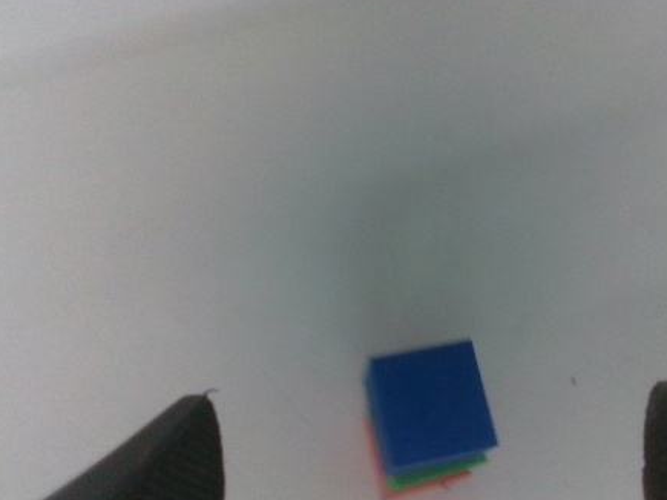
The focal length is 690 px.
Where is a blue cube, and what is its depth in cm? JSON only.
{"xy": [430, 408], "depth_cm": 30.6}
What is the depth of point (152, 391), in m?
0.431
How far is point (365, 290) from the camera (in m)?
0.474
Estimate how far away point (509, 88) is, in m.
0.552
